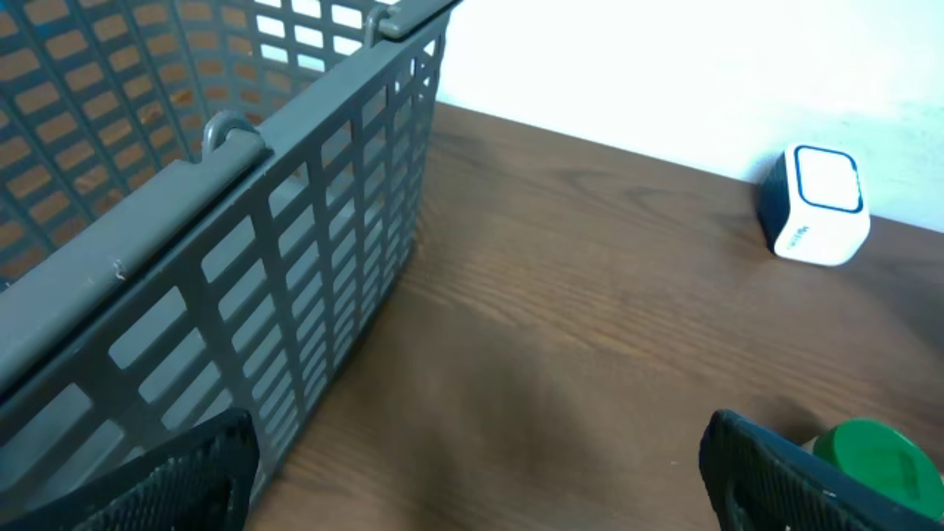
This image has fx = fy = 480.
Measured at the fingertips, my distance to the basket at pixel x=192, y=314 is 11.3 centimeters.
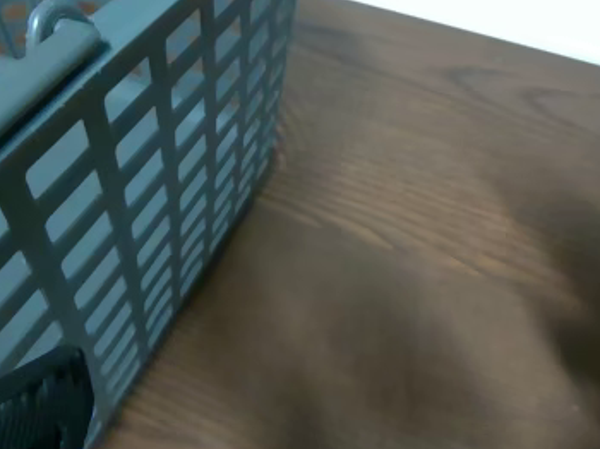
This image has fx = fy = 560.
Measured at the fingertips, my distance to the basket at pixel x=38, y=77 is 9.3 centimeters.
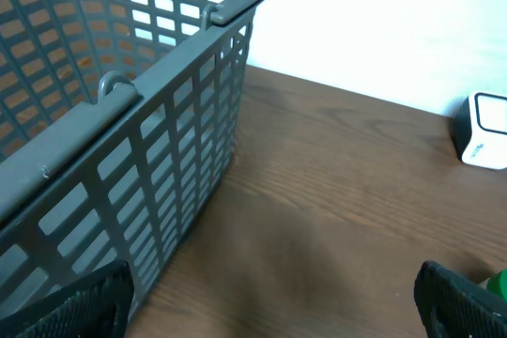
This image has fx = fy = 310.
Measured at the fingertips, my distance to the basket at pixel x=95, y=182 is 10.8 centimeters.
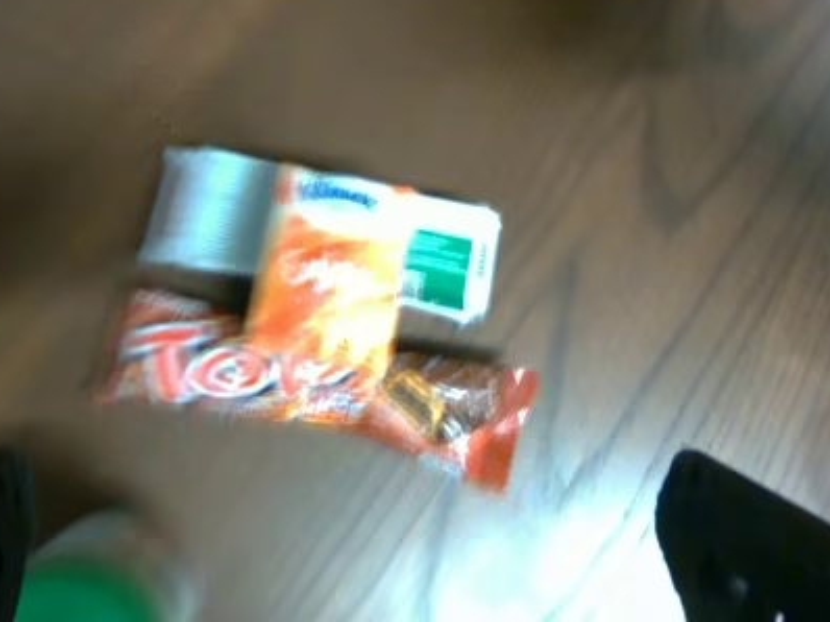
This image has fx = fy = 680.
Measured at the fingertips, my distance to the packet at pixel x=445, y=410 is 20.3 centimeters.
